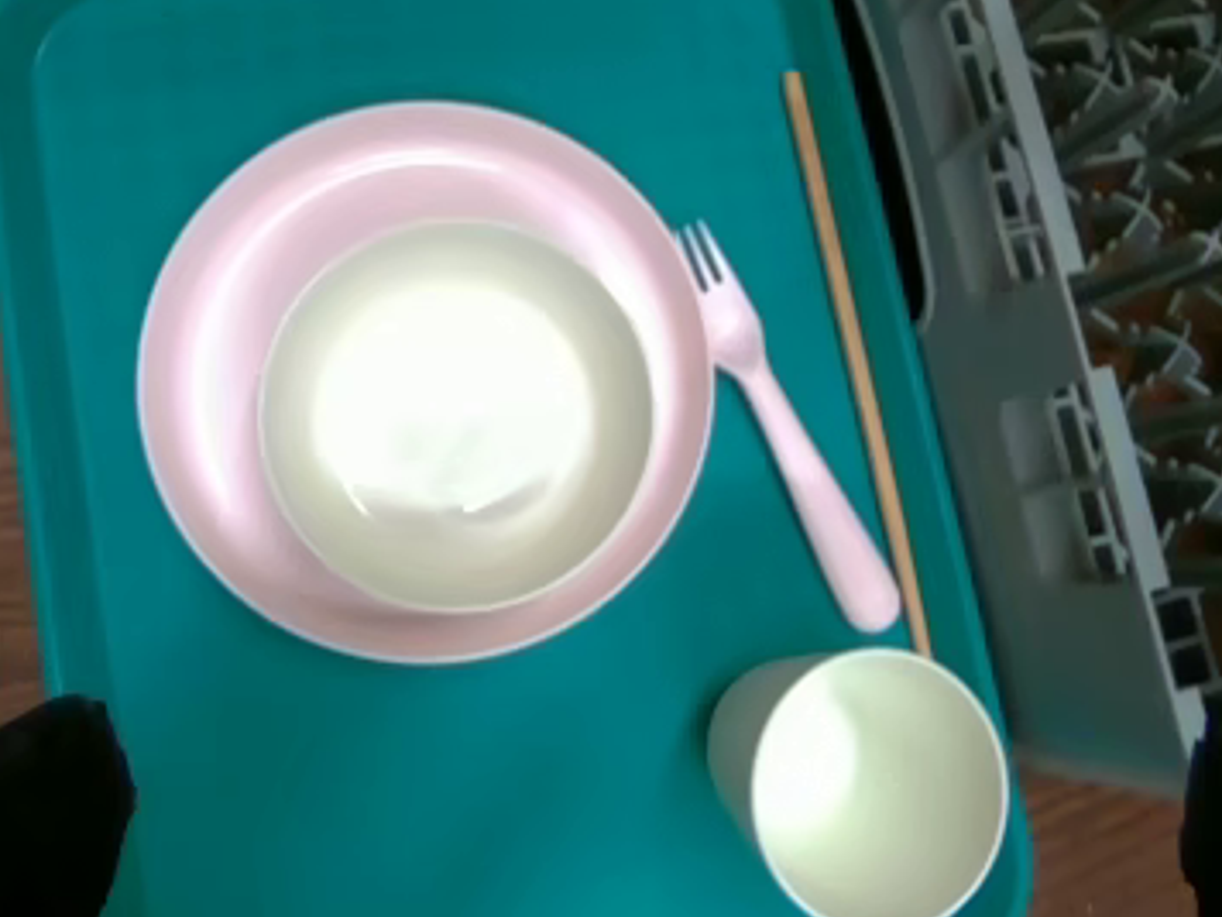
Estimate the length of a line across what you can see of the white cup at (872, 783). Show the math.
Real size ≈ 8.0 cm
Endpoints: (793, 661), (955, 911)
Size in pixels = sqrt((955 - 793)^2 + (911 - 661)^2) = 298 px
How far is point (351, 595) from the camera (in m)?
0.356
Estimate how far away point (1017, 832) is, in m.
0.391
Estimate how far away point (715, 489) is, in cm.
39.9
